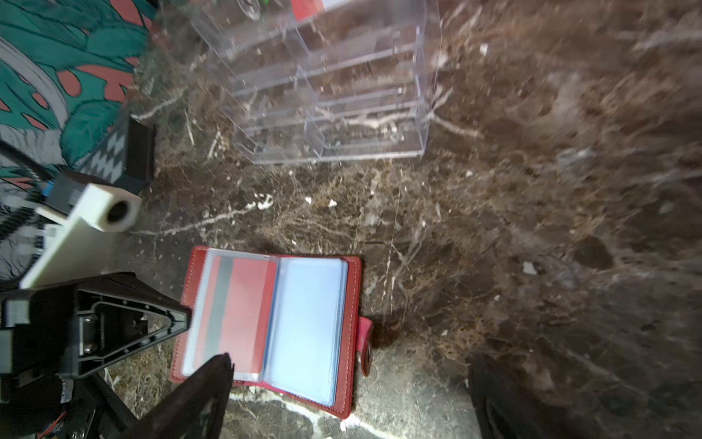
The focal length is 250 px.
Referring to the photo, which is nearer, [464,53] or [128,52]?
[464,53]

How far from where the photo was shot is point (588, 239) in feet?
0.446

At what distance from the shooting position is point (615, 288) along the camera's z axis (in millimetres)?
126

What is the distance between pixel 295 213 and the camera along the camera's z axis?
239mm

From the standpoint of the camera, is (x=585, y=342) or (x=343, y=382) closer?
(x=585, y=342)

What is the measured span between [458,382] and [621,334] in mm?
83

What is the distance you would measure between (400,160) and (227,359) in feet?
0.558

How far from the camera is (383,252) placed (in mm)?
189

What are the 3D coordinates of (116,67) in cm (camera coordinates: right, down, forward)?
(-55.1, -35.5, 58.6)

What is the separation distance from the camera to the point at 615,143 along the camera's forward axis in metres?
0.140

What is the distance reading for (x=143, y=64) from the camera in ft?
1.819

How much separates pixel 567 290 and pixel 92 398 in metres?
0.517

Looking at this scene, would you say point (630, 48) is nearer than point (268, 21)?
Yes

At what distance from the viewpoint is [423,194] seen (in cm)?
18.5

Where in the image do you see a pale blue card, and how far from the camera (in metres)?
[303,326], 0.195 metres

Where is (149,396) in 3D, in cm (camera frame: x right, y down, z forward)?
(-22.5, 17.9, 27.7)

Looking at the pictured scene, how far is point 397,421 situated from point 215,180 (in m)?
0.310

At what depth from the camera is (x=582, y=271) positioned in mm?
134
